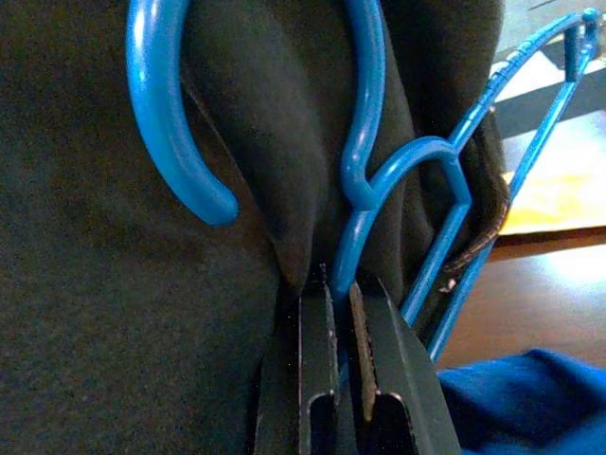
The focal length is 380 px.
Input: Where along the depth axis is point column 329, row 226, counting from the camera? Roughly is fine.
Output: ~9 cm
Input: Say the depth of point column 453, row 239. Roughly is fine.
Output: ~14 cm
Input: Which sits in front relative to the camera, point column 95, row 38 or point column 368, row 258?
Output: Point column 95, row 38
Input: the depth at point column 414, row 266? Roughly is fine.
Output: ~13 cm
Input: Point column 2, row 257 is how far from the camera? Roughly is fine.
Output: ~7 cm
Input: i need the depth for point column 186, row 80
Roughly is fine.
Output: ~7 cm
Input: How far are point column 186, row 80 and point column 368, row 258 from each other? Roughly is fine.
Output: ~6 cm
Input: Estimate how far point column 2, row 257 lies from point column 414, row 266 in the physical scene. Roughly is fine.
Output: ~11 cm
